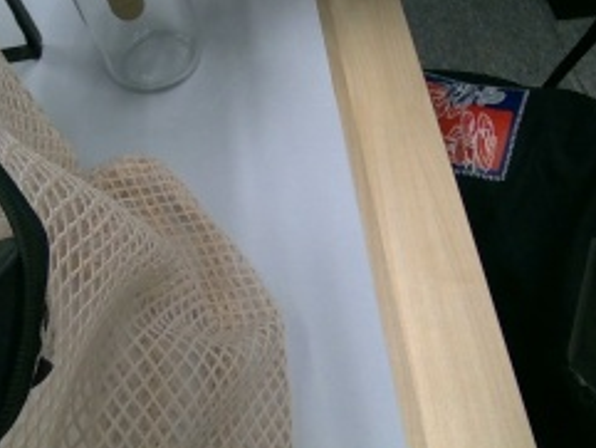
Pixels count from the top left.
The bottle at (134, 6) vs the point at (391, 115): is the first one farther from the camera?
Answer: No
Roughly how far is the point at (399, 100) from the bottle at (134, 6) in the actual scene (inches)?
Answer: 6.4 in
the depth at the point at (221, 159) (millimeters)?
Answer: 296 mm
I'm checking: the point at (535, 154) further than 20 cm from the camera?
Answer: Yes
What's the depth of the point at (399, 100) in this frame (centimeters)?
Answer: 33.4 cm
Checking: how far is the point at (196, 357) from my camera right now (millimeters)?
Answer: 217 mm
